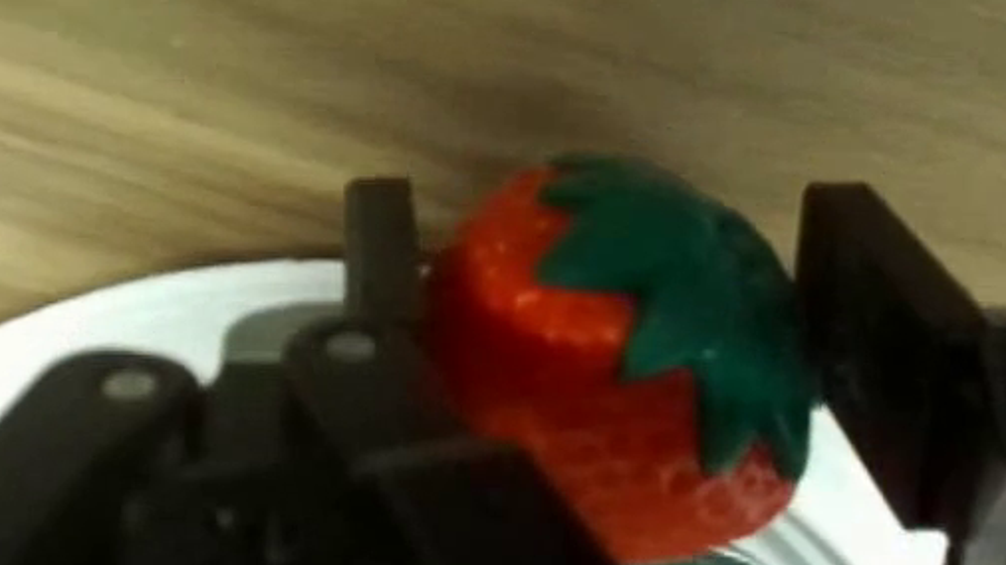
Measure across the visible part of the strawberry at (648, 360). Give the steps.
Real size ≈ 4.4 cm
Opposite edges: (480, 205), (792, 493)
Size in the image = √((792 - 480)² + (493 - 205)²) = 425 px
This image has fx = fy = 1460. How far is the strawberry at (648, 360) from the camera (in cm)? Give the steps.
Depth = focal length × real size / size in the image = 1460 × 4.4 / 425 = 15.1 cm
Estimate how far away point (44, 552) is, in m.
0.098
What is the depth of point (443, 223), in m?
0.220
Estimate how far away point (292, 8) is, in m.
0.210
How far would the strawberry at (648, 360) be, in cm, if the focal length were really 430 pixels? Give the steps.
Depth = focal length × real size / size in the image = 430 × 4.4 / 425 = 4.5 cm
